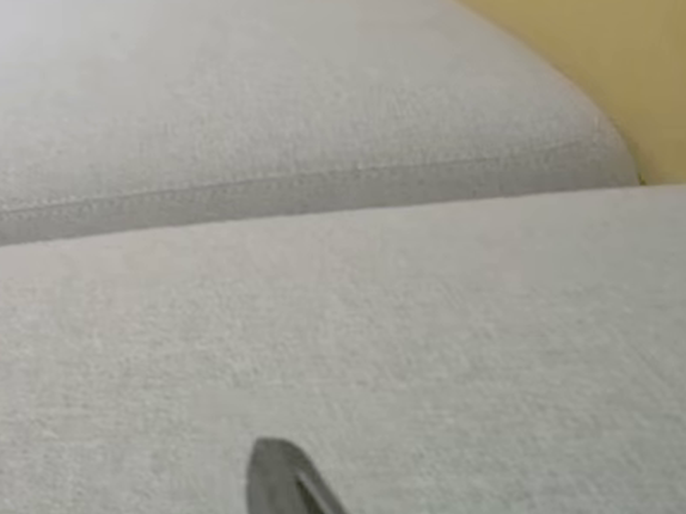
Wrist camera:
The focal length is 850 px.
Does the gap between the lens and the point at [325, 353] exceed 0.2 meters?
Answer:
Yes.
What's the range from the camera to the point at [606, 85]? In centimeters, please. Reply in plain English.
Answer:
Seen from the camera, the point at [606, 85] lies at a depth of 70.5 centimeters.
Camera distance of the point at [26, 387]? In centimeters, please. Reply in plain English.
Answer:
Looking through the camera, the point at [26, 387] is about 25.2 centimeters away.
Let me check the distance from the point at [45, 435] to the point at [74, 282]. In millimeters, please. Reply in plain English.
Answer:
In the real scene, the point at [45, 435] and the point at [74, 282] are separated by 113 millimeters, point to point.
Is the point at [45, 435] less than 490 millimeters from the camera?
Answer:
Yes.
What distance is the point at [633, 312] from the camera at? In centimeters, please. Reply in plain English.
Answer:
Along the camera's viewing axis, the point at [633, 312] is 31.2 centimeters out.
